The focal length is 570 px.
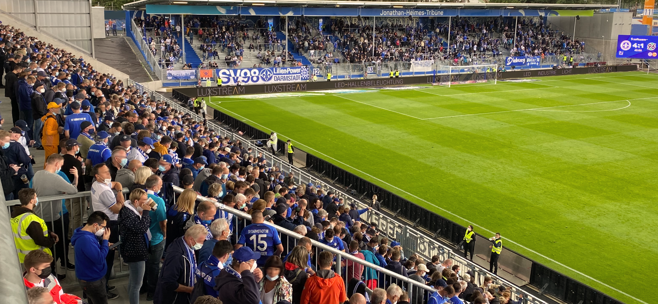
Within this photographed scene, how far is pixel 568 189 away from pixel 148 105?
16059mm

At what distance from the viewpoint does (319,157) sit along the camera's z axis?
25.9m

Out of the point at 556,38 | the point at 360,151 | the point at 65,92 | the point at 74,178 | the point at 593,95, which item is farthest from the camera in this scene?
the point at 556,38

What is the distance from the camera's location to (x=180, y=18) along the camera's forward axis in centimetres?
5334

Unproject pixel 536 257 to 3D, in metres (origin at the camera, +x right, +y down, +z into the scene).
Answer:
(5.98, 3.06, 16.41)

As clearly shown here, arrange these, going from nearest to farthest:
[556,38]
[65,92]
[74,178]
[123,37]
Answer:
[74,178], [65,92], [123,37], [556,38]

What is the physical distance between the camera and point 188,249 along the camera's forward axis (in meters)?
6.00

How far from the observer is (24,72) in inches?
538

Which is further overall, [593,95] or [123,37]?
[123,37]

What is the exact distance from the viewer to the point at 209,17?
177ft

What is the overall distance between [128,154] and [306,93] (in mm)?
37368

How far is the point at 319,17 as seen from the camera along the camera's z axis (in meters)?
60.0

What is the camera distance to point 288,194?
12336mm

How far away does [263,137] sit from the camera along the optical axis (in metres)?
27.6

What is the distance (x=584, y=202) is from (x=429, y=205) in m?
5.63

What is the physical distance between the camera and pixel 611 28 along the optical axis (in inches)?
2709

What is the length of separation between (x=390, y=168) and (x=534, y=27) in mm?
53944

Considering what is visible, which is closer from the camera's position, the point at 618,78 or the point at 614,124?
the point at 614,124

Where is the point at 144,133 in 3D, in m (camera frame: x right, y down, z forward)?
(-3.49, -0.36, 10.76)

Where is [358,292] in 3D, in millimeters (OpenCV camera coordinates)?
(349, 1682, 6793)

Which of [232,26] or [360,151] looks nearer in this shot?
[360,151]

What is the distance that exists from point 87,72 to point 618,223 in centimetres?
1886

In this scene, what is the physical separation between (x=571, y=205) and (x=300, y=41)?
3912 cm
